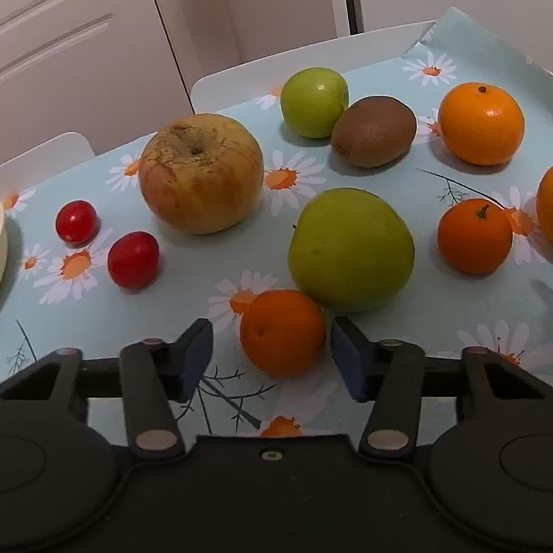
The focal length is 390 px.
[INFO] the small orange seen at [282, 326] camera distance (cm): 15
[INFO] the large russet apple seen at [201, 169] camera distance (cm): 20
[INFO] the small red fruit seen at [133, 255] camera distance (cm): 21
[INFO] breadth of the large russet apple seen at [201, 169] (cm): 7
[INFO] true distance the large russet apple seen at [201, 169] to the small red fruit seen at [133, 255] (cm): 6
